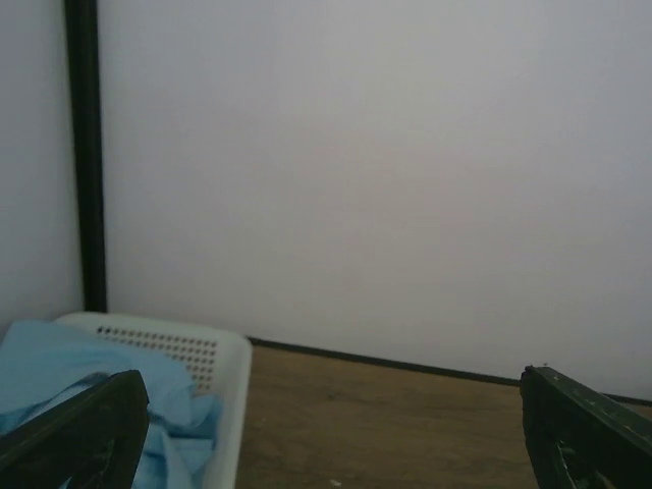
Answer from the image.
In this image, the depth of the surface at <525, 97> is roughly 0.57m.
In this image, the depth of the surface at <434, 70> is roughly 0.55m.
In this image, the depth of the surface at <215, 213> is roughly 0.64m.
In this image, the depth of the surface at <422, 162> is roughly 0.61m.
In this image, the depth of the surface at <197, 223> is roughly 0.65m.
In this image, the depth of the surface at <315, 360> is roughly 0.72m.
